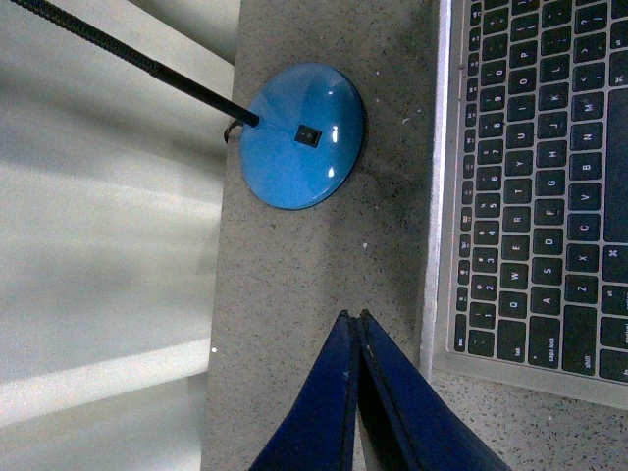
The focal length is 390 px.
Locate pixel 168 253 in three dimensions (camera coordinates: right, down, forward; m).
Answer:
(-0.161, 0.013, 0.430)

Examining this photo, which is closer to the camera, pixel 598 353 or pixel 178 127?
pixel 598 353

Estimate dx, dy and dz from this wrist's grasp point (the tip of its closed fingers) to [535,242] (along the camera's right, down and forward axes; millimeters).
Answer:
(135, -20, 151)

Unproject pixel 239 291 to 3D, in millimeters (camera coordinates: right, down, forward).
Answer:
(-77, 52, 406)

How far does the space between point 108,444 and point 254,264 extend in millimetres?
212

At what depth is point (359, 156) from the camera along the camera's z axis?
34.1 centimetres

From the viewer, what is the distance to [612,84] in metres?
0.24

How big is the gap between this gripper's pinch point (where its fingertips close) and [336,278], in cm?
24.2

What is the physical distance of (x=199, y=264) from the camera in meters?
0.46

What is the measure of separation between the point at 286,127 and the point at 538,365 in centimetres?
26.8

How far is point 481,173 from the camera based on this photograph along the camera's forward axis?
0.28m

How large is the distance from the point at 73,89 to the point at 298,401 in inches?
15.03

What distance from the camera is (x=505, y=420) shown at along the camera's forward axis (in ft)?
0.85

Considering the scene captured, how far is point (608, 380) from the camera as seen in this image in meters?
0.23

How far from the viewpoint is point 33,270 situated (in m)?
0.32

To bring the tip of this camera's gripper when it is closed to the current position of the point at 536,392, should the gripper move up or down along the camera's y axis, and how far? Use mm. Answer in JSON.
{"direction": "down", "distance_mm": 76}

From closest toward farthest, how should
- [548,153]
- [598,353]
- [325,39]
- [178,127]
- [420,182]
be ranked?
[598,353], [548,153], [420,182], [325,39], [178,127]

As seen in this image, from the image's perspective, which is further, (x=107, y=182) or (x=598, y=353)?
(x=107, y=182)

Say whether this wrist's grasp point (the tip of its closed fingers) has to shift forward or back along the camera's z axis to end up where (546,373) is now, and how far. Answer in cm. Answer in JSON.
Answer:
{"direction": "forward", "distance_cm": 14.1}

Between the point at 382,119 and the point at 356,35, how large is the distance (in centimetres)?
8.8

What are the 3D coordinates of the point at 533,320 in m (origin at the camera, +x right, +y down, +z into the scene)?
(0.140, 0.051, 0.249)

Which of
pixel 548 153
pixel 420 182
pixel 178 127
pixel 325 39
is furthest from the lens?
pixel 178 127

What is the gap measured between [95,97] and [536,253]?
0.39m

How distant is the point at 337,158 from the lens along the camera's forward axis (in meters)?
0.34

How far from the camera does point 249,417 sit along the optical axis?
1.267 feet

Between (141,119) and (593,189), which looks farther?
(141,119)

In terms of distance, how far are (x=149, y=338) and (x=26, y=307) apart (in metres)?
0.10
